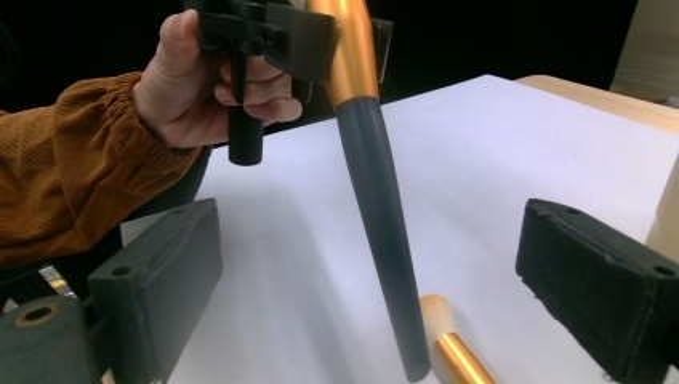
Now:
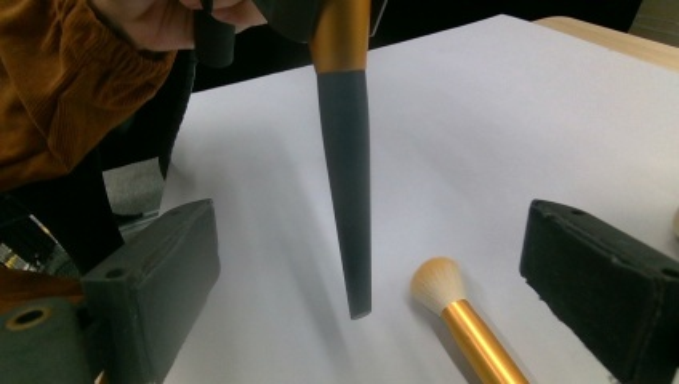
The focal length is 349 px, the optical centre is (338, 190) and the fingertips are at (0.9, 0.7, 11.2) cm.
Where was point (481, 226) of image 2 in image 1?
[472, 266]
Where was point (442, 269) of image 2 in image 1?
[433, 305]
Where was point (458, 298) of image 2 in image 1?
[448, 331]
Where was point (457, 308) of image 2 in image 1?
[447, 340]
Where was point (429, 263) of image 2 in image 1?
[421, 300]
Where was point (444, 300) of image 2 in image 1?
[435, 333]
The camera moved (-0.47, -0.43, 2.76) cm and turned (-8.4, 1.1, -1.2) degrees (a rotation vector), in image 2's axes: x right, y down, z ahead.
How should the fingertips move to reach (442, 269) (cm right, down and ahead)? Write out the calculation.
Same point in image 1: (433, 305)
Lens distortion: small
Without the rotation = (433, 305) rotated by (8.4, -1.1, 1.2) degrees = (421, 252)
Disparity in x = 421 − 442 = -21 px
Pixels from centre = 421 − 338 = 83 px
Depth = (focal length × move right − pixels from centre × move ahead) / disparity = (349 × (-0.47) − 83 × 2.76) / (-21) = (-164.03 − 229.08) / (-21) = -393.11 / (-21) = 18.7 cm
Right of the camera = (x − centre x) × depth / focal length = (442 − 338) × 18.7 / 349 = 5.6 cm
Down from the camera = (y − centre y) × depth / focal length = (269 − 190) × 18.7 / 349 = 4.2 cm
From the fingertips = (right, down, depth) − fingertips = (5.6, 4.2, 18.7) − (0.9, 0.7, 11.2) = (4.7, 3.5, 7.5) cm
Between the fingers? no
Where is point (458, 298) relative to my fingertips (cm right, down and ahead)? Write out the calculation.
Same point in image 1: (448, 331)
Lens distortion: small
Without the rotation = (448, 331) rotated by (8.4, -1.1, 1.2) degrees = (433, 276)
Disparity in x = 433 − 458 = -25 px
Pixels from centre = 433 − 338 = 95 px
Depth = (focal length × move right − pixels from centre × move ahead) / disparity = (349 × (-0.47) − 95 × 2.76) / (-25) = (-164.03 − 262.2) / (-25) = -426.23 / (-25) = 17.0 cm
Right of the camera = (x − centre x) × depth / focal length = (458 − 338) × 17.0 / 349 = 5.8 cm
Down from the camera = (y − centre y) × depth / focal length = (298 − 190) × 17.0 / 349 = 5.3 cm
From the fingertips = (right, down, depth) − fingertips = (5.8, 5.3, 17.0) − (0.9, 0.7, 11.2) = (4.9, 4.6, 5.8) cm
Between the fingers? no
